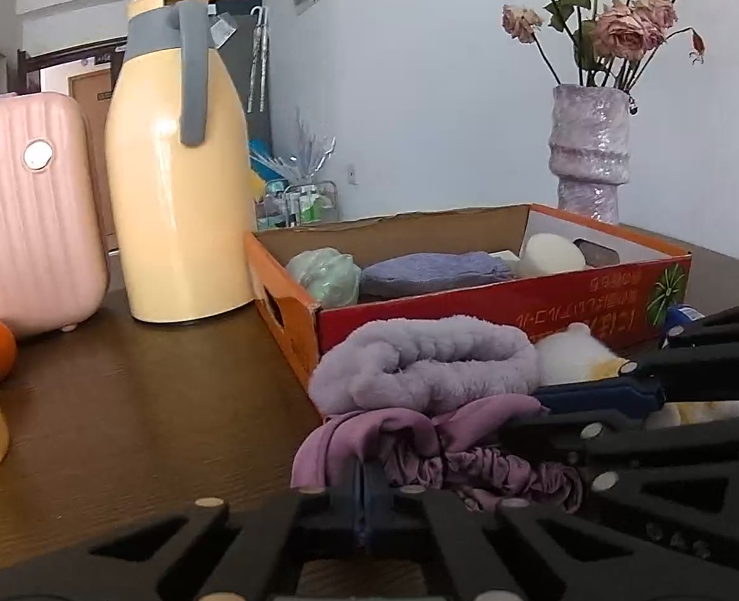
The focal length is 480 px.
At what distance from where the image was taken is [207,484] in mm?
210

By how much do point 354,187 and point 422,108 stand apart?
61.2cm

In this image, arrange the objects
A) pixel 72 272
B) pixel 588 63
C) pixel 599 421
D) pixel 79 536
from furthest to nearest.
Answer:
pixel 588 63
pixel 72 272
pixel 79 536
pixel 599 421

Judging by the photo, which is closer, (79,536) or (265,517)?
(265,517)

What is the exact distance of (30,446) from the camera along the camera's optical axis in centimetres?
23.1

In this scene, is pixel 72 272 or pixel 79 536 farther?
pixel 72 272

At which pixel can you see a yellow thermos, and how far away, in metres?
[176, 181], 0.368 metres

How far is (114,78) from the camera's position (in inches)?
152.43

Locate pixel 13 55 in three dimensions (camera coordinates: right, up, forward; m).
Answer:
(-2.985, 2.207, 2.772)

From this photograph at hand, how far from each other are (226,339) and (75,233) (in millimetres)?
183

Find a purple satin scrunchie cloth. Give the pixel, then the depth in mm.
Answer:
(448, 453), 172 mm

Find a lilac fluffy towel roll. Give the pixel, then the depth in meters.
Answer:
(429, 361), 0.194 meters

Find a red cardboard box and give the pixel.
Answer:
[493, 314]

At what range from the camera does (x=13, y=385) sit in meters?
0.304

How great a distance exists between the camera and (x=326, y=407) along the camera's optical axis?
19.1 cm

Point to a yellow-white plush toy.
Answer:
(575,352)

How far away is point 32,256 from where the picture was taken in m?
0.355

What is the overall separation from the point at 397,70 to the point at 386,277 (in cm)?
138.6

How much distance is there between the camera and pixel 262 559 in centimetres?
6.6

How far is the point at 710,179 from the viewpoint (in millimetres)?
652

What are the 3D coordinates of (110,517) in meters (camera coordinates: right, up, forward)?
(-0.125, -0.101, 0.185)

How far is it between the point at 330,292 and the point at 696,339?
0.283 meters
